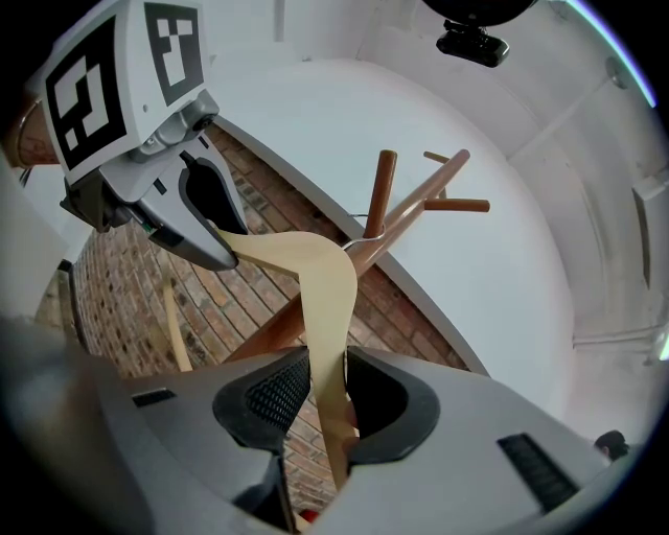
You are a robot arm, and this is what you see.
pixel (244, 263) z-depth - 44.5 centimeters
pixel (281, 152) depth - 39.2 centimeters
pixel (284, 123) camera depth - 42.6 centimeters
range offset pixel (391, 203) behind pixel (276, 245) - 27.5 centimeters
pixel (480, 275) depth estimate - 39.8 centimeters
